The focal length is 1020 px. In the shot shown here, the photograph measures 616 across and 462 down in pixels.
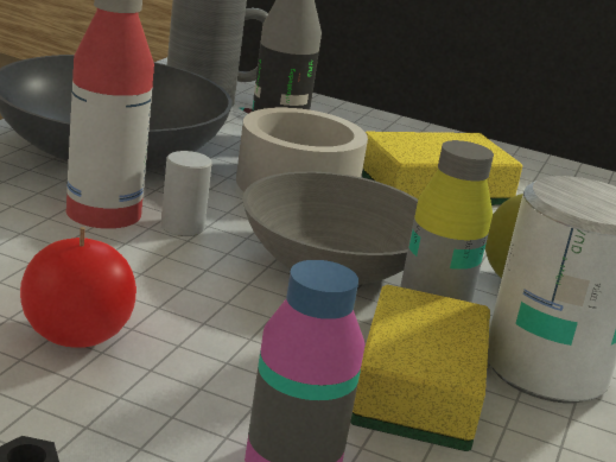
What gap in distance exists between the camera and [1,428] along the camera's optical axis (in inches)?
18.85

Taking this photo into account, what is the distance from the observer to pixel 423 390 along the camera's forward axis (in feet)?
1.654

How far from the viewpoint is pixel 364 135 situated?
789mm

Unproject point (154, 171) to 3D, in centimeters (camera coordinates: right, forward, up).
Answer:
(-11.8, 78.9, 4.6)

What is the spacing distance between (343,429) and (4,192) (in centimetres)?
36.0

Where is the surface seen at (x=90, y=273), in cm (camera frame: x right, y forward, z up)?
(-11.1, 52.3, -2.2)

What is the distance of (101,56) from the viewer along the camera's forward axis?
2.101ft

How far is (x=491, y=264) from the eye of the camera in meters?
0.682

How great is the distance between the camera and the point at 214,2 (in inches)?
35.31

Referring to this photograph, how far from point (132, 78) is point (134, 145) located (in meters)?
0.046

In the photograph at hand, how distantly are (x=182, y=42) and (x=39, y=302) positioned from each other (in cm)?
44.6

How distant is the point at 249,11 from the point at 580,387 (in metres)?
0.519

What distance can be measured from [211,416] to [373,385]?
0.082 meters

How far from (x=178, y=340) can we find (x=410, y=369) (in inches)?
5.44

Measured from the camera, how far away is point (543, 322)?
55.0 centimetres

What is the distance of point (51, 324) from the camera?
0.523m

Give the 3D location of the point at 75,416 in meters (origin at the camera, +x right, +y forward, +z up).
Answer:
(-0.113, 0.495, -0.090)

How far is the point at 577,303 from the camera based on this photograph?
0.539 meters
